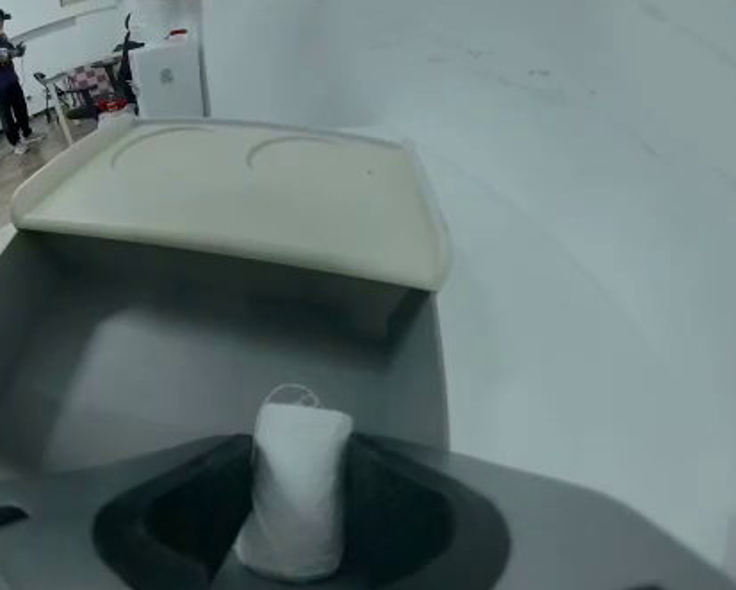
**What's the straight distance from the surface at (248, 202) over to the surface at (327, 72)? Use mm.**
~557 millimetres

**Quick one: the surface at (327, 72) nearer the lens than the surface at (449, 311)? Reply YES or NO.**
NO

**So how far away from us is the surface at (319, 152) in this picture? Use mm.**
~149 millimetres

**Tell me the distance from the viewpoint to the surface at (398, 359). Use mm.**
~137 millimetres

